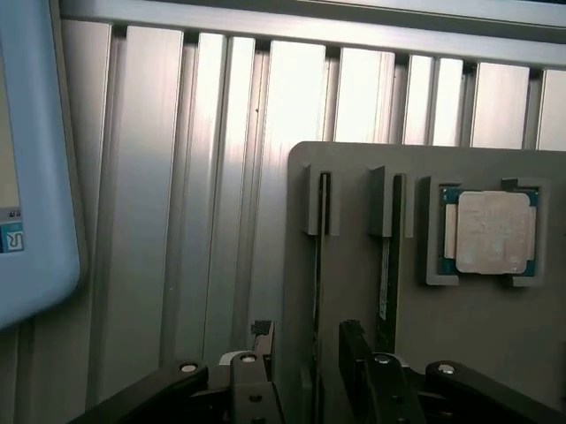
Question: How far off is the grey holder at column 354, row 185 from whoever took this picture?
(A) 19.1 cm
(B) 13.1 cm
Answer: (A) 19.1 cm

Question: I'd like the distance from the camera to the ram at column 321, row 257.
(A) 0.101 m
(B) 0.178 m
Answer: (B) 0.178 m

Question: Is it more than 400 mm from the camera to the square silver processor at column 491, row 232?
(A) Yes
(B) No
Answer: (B) No

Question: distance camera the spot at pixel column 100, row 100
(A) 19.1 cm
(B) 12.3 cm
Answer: (A) 19.1 cm

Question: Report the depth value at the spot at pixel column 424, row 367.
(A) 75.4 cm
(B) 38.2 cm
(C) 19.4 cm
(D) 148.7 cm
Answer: (C) 19.4 cm

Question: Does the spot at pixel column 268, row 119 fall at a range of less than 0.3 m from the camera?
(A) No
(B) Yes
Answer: (B) Yes

